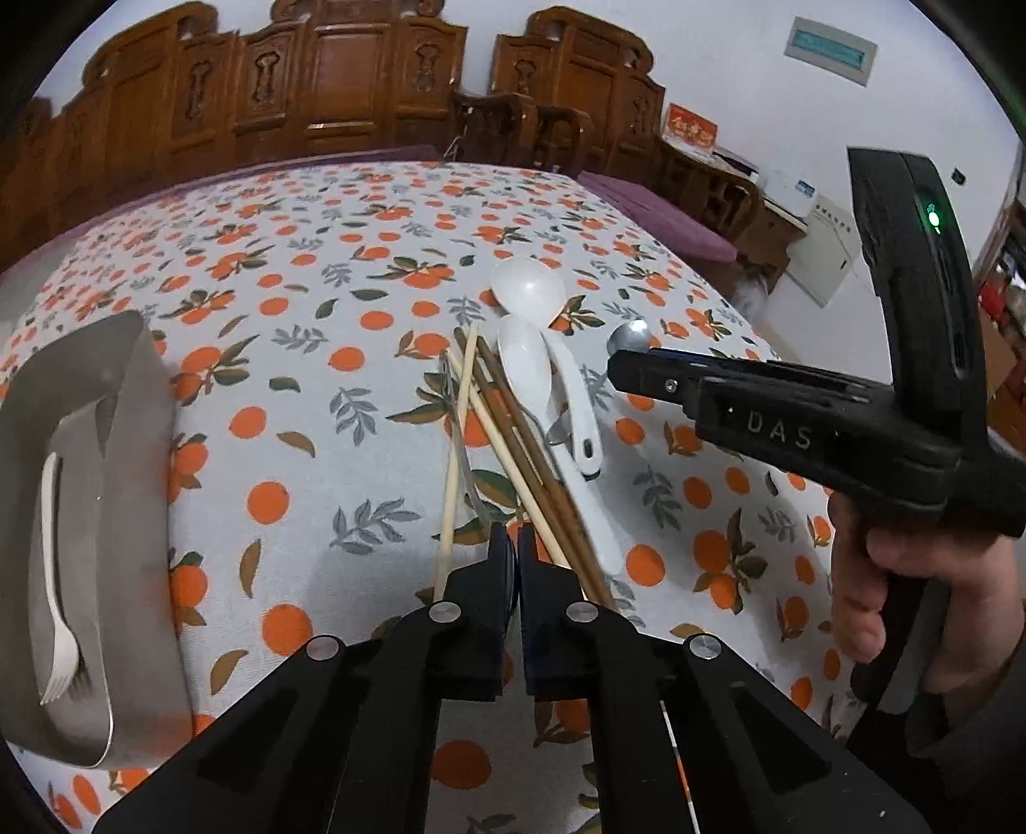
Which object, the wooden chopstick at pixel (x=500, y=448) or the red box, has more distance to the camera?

Depth comparison of the wooden chopstick at pixel (x=500, y=448) and the red box: the farther is the red box.

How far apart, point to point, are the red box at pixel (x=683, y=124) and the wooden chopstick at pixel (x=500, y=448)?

A straight line from the red box at pixel (x=683, y=124) to the wooden chopstick at pixel (x=500, y=448) would be 173.5 centimetres long.

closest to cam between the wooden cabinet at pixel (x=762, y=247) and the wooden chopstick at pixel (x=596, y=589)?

Measured from the camera, the closer of the wooden cabinet at pixel (x=762, y=247) and the wooden chopstick at pixel (x=596, y=589) is the wooden chopstick.

